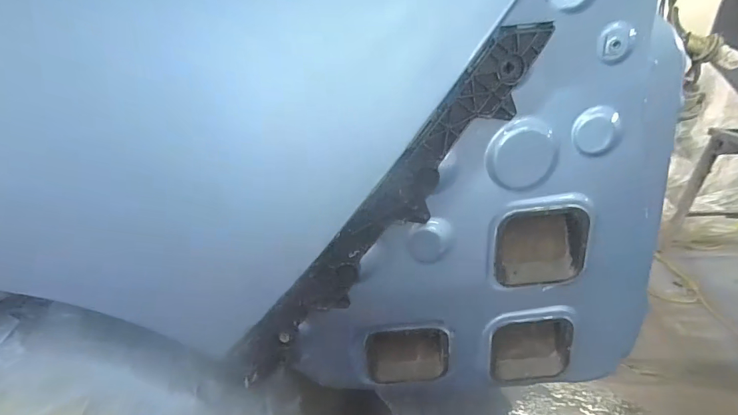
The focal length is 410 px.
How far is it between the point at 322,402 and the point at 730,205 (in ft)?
7.64

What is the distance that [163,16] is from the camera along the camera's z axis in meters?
0.78

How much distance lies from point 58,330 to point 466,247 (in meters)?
0.48

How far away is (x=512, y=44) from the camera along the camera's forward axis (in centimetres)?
32.0

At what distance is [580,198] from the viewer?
1.269 ft

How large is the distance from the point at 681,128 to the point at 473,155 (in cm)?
258.1

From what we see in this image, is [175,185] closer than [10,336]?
No

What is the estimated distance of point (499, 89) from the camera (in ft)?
1.08

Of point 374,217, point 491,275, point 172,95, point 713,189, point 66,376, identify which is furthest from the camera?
point 713,189

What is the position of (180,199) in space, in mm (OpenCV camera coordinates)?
(-404, -16, 881)

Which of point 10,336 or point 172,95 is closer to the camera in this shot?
point 10,336

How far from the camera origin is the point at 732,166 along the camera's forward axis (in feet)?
6.99

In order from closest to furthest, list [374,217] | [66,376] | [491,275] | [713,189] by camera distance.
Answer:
1. [374,217]
2. [491,275]
3. [66,376]
4. [713,189]

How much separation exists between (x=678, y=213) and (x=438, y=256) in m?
2.01

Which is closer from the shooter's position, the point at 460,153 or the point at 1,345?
the point at 460,153

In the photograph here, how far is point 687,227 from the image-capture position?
197.6cm

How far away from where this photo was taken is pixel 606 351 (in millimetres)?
466

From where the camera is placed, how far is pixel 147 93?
30.79 inches

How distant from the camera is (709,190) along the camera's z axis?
220.6 cm

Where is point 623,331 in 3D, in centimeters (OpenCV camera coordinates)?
(28.9, 14.0, 46.6)

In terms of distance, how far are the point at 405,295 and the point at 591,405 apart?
40.41 inches

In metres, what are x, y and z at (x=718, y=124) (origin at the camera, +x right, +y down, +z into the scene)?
(1.912, -0.457, 2.251)

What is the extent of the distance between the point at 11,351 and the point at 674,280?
6.883 feet
